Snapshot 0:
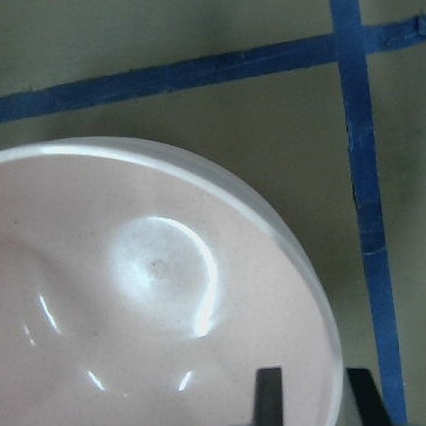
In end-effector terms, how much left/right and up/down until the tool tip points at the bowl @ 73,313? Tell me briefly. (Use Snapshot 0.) About 3.6 inches left and 0.5 inches up.
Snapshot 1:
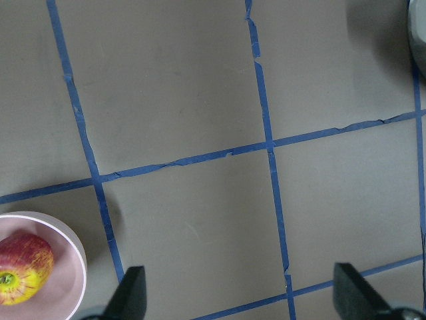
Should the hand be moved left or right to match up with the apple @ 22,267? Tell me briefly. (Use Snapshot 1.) Left.
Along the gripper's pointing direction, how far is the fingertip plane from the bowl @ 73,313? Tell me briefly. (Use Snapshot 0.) Around 2.2 inches forward.
